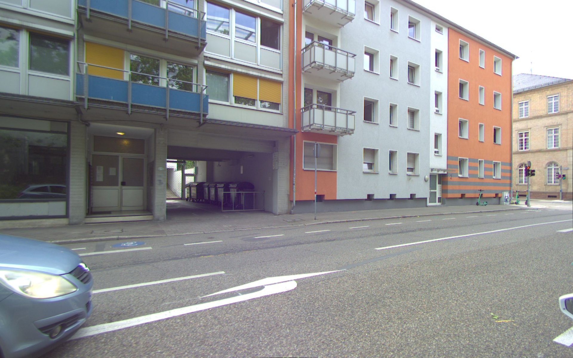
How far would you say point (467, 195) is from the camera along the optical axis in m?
22.4

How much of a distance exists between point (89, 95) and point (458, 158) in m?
23.2

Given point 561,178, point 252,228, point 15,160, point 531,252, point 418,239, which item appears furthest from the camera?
point 561,178

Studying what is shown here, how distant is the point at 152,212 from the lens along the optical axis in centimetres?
1100

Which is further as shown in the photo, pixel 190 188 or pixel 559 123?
pixel 559 123

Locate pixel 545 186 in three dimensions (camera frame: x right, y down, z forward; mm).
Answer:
(32015, 571, 36649)

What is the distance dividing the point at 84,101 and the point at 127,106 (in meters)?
1.13

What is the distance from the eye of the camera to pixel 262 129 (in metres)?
12.8

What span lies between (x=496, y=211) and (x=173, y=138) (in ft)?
56.5

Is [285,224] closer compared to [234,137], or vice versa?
[285,224]

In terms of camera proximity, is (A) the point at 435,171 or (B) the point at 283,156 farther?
(A) the point at 435,171

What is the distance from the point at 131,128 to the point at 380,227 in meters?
9.89

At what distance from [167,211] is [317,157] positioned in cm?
760

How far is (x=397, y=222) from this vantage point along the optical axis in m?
11.4

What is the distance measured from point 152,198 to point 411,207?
13.7 m

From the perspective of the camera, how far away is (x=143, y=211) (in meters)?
13.0

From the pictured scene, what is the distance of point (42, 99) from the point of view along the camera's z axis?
850cm

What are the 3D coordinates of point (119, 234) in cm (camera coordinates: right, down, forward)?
(-484, 145, 840)

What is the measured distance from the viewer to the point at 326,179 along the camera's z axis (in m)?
15.0

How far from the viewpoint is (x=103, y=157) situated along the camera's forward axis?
12227mm

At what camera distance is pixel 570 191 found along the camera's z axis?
34644 mm

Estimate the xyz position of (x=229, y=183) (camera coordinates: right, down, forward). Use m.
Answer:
(-3.25, 0.10, 16.31)

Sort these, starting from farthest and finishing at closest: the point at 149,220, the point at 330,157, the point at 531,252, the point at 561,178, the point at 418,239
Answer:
the point at 561,178, the point at 330,157, the point at 149,220, the point at 418,239, the point at 531,252
